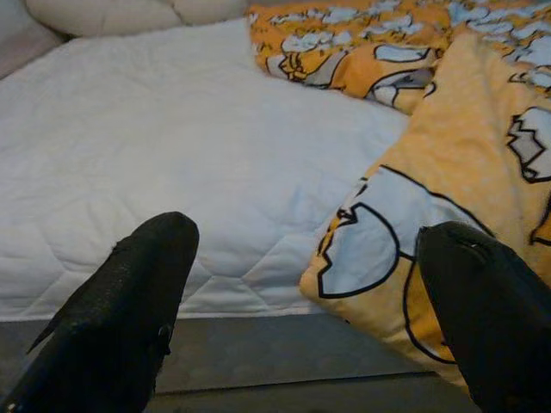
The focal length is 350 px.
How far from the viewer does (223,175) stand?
0.53 metres

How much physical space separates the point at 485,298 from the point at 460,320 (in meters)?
0.01

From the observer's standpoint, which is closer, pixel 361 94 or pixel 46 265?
pixel 46 265

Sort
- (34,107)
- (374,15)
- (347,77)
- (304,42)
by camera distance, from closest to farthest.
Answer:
1. (347,77)
2. (34,107)
3. (304,42)
4. (374,15)

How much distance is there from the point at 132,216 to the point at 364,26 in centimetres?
86.2

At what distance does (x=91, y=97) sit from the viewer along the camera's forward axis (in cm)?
81.6

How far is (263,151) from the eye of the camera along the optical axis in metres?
0.56

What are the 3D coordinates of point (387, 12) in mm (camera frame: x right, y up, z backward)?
(347, 621, -1109)

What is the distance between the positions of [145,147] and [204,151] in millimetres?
112

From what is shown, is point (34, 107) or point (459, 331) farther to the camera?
point (34, 107)

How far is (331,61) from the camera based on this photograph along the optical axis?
70.4cm

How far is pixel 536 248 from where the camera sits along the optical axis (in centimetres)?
41.2

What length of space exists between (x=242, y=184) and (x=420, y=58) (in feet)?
1.24

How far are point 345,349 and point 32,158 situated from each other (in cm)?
61.8

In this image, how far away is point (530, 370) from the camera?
0.06 metres

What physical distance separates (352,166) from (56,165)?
1.602 feet

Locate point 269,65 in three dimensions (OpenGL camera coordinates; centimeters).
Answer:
(-1.8, 32.2, -79.3)

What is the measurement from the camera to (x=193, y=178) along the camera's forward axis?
528 millimetres

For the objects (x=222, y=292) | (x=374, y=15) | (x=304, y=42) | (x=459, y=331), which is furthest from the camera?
(x=374, y=15)

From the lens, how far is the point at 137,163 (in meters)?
0.58

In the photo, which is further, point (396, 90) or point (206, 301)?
point (396, 90)

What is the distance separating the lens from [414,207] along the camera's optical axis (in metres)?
0.42

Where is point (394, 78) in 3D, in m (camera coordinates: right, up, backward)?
(0.203, 0.226, -0.612)
